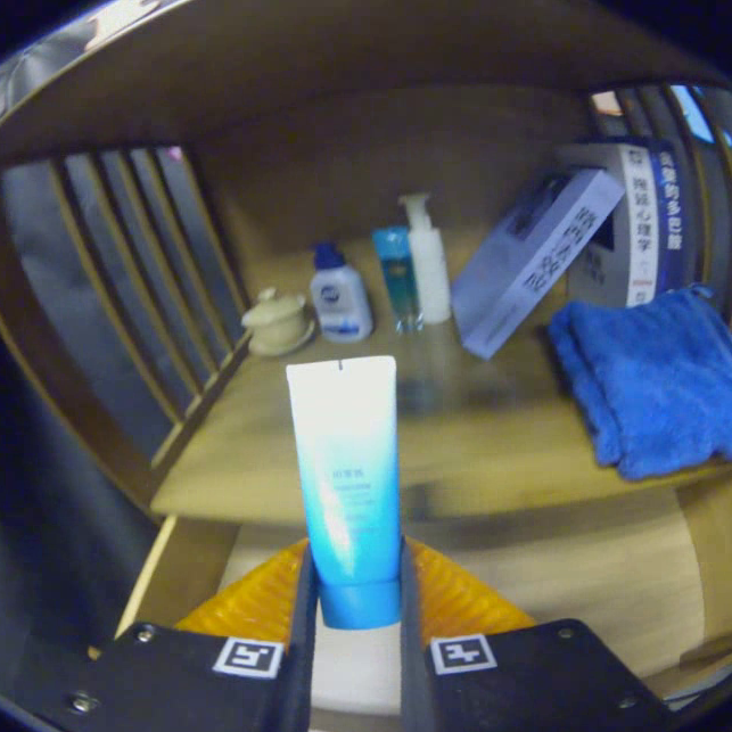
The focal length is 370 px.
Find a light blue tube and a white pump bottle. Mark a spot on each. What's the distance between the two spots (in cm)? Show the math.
Light blue tube: at (344, 391), depth ≈ 11.4 cm
White pump bottle: at (425, 239), depth ≈ 37.7 cm
Gap in the image plane ≈ 22.2 cm
Depth gap = 37.7 − 11.4 = 26.3 cm
Straight-line distance = √(gap in the image plane² + depth gap²) = √(22.2² + 26.3²) = 34.4 cm
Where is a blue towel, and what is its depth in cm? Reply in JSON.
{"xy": [673, 393], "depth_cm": 18.1}
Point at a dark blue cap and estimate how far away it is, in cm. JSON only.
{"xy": [329, 260], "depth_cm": 38.1}
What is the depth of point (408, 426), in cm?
30.2
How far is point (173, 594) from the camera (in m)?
0.24
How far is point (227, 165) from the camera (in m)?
0.36
